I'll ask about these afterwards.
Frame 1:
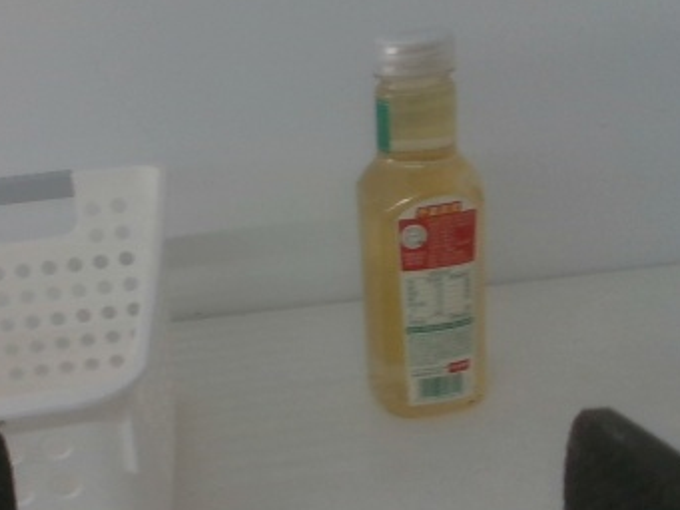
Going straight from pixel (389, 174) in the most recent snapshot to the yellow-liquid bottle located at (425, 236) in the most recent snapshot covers 35 mm.
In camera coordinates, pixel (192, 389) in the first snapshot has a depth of 546 mm.
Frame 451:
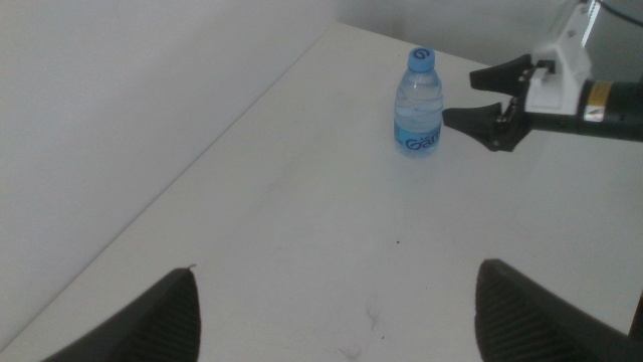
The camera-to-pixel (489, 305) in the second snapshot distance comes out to 110 mm.
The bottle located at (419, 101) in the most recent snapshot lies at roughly 580 mm from the camera.
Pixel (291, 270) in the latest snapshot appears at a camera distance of 586 mm.
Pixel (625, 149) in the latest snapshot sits 628 mm from the camera.
